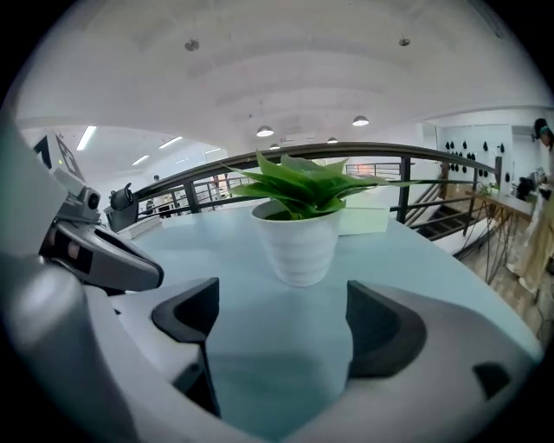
Give me the range from the camera to the potted plant at (296, 241).
a) 12.4 centimeters b) 27.1 centimeters
-> a
I'd like the distance from the camera to the spot at (298, 277).
a) 14.5 centimeters b) 9.8 centimeters
-> a
i need the depth for the spot at (208, 253)
a) 23.8 centimeters b) 43.9 centimeters
-> a
Which has more distance from the camera: the spot at (240, 127) or the spot at (228, 266)?
a) the spot at (228, 266) b) the spot at (240, 127)
-> b
How far back from the lens is the spot at (309, 135)?
a) 565.8 centimeters b) 1034.6 centimeters
-> a
closest to cam between the spot at (240, 298) and the spot at (378, 131)?
a) the spot at (240, 298) b) the spot at (378, 131)
-> a
